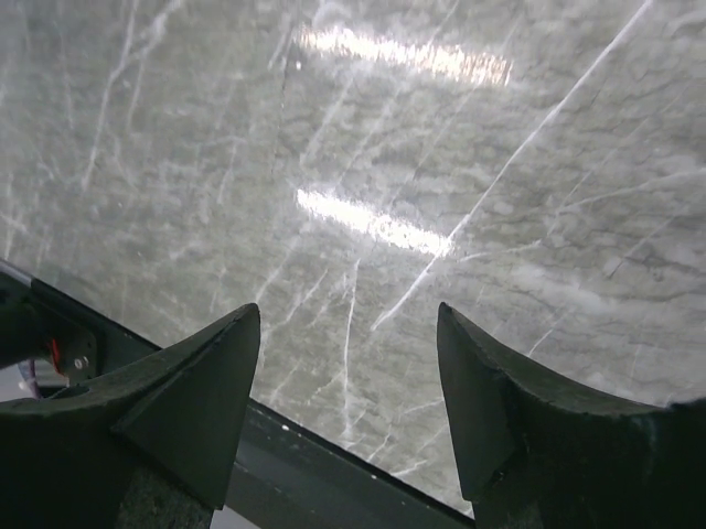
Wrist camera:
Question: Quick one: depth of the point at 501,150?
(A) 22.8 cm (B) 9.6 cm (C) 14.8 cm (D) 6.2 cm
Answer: (A) 22.8 cm

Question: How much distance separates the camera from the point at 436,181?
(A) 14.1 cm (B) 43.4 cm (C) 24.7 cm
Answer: (C) 24.7 cm

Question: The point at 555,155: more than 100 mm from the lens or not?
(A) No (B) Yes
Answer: (B) Yes

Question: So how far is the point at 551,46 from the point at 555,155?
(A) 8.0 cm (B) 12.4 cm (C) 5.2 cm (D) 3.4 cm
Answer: (C) 5.2 cm

